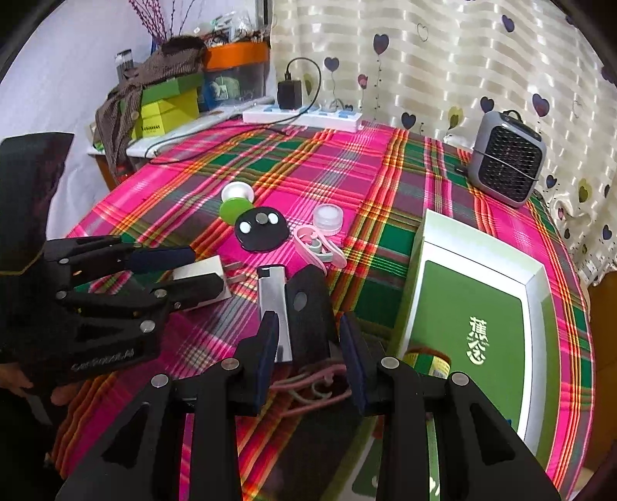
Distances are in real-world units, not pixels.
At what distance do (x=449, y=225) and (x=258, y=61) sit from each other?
744 millimetres

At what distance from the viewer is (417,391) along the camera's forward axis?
0.203 feet

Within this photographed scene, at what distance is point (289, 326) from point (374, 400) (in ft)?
0.293

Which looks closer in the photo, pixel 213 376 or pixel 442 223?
pixel 213 376

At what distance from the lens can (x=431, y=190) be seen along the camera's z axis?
0.895 ft

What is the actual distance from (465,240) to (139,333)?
243 mm

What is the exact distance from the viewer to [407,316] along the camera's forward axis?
122 mm

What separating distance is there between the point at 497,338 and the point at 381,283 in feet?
0.374

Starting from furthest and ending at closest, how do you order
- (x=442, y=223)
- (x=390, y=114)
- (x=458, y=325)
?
(x=390, y=114)
(x=442, y=223)
(x=458, y=325)

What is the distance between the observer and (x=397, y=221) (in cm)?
22.8

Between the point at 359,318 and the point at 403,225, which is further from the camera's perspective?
the point at 403,225

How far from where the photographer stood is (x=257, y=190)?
264 millimetres

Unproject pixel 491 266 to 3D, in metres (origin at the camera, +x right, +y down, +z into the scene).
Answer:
(0.181, 0.008, 0.180)

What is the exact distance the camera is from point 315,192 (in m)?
0.259

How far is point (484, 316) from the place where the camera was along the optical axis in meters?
0.152

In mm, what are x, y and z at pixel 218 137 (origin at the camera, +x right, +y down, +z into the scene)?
(-173, -238, 398)

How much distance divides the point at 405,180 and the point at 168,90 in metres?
0.559

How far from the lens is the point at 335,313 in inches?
6.45

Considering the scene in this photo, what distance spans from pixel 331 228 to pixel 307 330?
4.06 inches

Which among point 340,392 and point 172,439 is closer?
point 172,439

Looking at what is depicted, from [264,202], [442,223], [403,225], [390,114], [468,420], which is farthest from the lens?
[390,114]

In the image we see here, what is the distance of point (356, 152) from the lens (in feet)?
1.097

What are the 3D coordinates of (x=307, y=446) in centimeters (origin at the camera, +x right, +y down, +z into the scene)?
(0.0, 10.8, 10.6)
